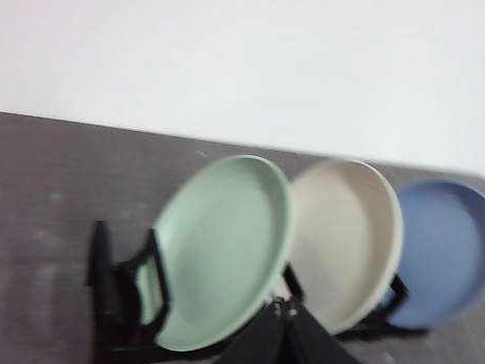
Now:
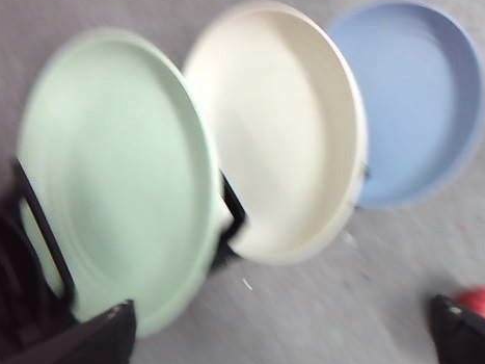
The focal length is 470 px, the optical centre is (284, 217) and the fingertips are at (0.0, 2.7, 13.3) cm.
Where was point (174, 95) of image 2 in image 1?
[272, 194]
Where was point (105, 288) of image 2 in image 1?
[181, 328]
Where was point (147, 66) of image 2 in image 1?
[259, 175]
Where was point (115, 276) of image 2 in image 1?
[192, 318]
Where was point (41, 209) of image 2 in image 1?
[162, 256]
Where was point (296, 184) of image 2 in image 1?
[345, 282]
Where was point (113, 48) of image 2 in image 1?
[237, 165]
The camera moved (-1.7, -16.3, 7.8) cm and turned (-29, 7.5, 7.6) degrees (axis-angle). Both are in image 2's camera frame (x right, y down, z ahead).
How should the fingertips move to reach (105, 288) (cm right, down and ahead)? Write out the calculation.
Same point in image 1: (181, 328)
Lens distortion: small
Corrected for the turn = (181, 328) rotated by (29, -7.5, -7.6) degrees = (113, 103)
Parallax in y = 103 − 288 = -185 px
Pixels from centre = 103 − 217 = -114 px
Depth = (focal length × move down − pixels from centre × move ahead) ÷ parallax = (470 × (-16.3) − (-114) × 7.8) ÷ (-185) = (-7661 − (-889.2)) ÷ (-185) = -6771.8 ÷ (-185) = 36.6 cm
Right of the camera = (x − centre x) × depth ÷ focal length = (105 − 284) × 36.6 ÷ 470 = -13.9 cm
Down from the camera = (y − centre y) × depth ÷ focal length = (288 − 217) × 36.6 ÷ 470 = 5.5 cm
From the fingertips = (right, down, depth) − fingertips = (-13.9, 5.5, 36.6) − (0.0, 2.7, 13.3) = (-13.9, 2.8, 23.3) cm
Would the fingertips close on that exact spot? no
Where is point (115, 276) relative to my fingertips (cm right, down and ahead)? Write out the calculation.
Same point in image 1: (192, 318)
Lens distortion: small
Corrected for the turn = (192, 318) rotated by (29, -7.5, -7.6) degrees = (122, 91)
Parallax in y = 91 − 276 = -185 px
Pixels from centre = 91 − 217 = -126 px
Depth = (focal length × move down − pixels from centre × move ahead) ÷ parallax = (470 × (-16.3) − (-126) × 7.8) ÷ (-185) = (-7661 − (-982.8)) ÷ (-185) = -6678.2 ÷ (-185) = 36.1 cm
Right of the camera = (x − centre x) × depth ÷ focal length = (115 − 284) × 36.1 ÷ 470 = -13.0 cm
Down from the camera = (y − centre y) × depth ÷ focal length = (276 − 217) × 36.1 ÷ 470 = 4.5 cm
From the fingertips = (right, down, depth) − fingertips = (-13.0, 4.5, 36.1) − (0.0, 2.7, 13.3) = (-13.0, 1.8, 22.8) cm
Would the fingertips close on that exact spot? no
